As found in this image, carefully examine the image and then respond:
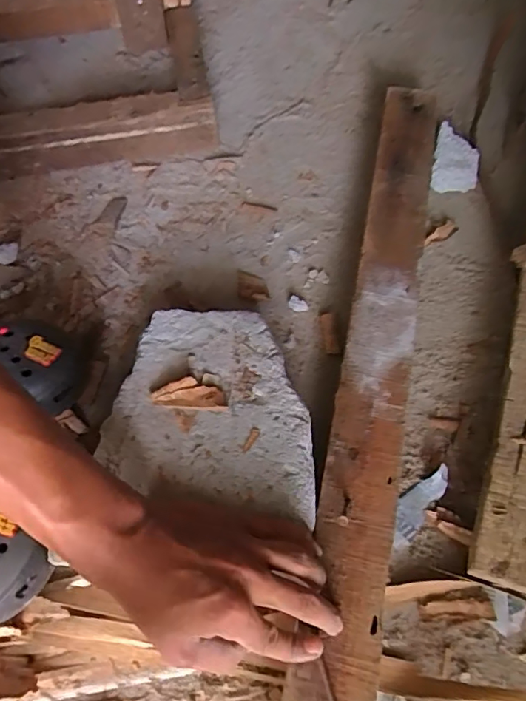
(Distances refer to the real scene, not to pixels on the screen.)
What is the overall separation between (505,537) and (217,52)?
0.687 meters

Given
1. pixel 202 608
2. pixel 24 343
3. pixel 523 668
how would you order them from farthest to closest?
pixel 24 343 → pixel 523 668 → pixel 202 608

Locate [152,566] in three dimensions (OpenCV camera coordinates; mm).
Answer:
(-66, 129, 302)

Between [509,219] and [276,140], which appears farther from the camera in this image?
[276,140]

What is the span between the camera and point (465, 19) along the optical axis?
28.55 inches

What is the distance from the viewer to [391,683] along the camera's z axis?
0.366 metres

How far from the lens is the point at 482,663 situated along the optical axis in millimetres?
374

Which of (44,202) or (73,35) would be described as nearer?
(44,202)

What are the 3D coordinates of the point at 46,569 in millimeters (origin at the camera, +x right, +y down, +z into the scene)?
(-159, 161, 375)

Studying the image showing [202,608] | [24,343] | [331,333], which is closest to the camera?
[202,608]

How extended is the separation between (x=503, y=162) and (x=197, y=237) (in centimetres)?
37.2

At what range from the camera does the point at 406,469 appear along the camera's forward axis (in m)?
0.434

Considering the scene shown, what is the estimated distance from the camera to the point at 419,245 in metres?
0.487

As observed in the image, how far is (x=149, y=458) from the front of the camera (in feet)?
1.229

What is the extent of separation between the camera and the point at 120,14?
0.639 m

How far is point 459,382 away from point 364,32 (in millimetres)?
532

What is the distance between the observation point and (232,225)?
55.7 centimetres

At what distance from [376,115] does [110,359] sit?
0.431 m

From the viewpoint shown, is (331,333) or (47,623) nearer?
(47,623)

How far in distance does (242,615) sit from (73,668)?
0.173 meters

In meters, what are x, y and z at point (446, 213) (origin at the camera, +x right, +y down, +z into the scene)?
(0.205, -0.154, 0.553)

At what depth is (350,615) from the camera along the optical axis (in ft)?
1.160

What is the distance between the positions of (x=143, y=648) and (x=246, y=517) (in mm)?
135
